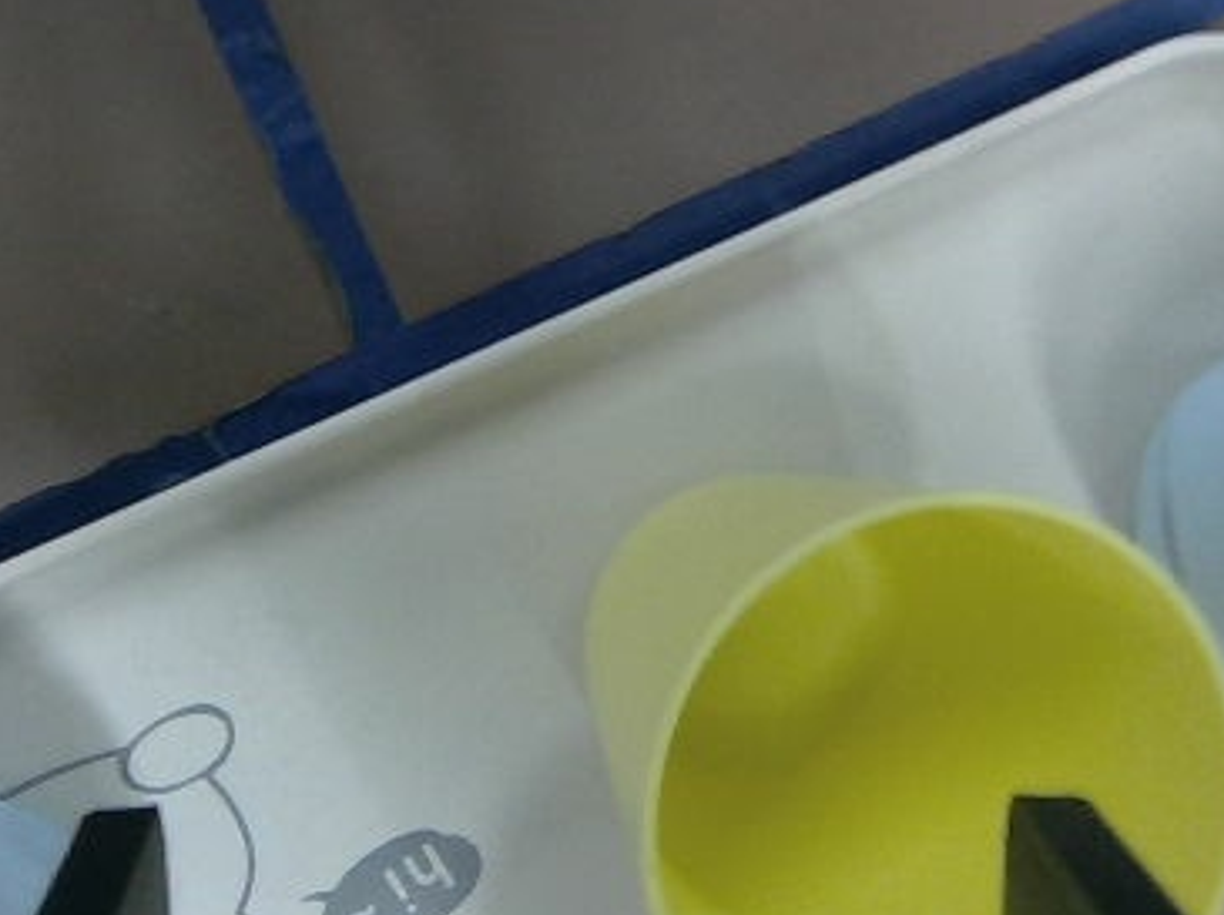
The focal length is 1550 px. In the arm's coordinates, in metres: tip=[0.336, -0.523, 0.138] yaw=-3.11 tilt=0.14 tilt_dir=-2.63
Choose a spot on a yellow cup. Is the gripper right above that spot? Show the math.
Yellow cup: pixel (840, 665)
Where the gripper would land: (443, 586)
Error right in the picture ≈ 0.068 m
Error up in the picture ≈ -0.012 m
Picture right, in the arm's axes = (cos(yaw), sin(yaw)) = (cos(-3.11), sin(-3.11)) = (-1.000, -0.032)
Picture up, in the arm's axes = (-sin(yaw), cos(yaw)) = (0.032, -1.000)
Move = error right · picture right + error up · picture up = 0.068 · (-1.000, -0.032) + (-0.012) · (0.032, -1.000) = (-0.068, 0.010) m
Goal = tip + move = (0.336, -0.523) + (-0.068, 0.010) = (0.268, -0.513) m
Length of the move = √((-0.068)² + 0.010²) = 0.069 m
Lined up (within 0.02 m)? 0.069 ≥ 0.02, so no
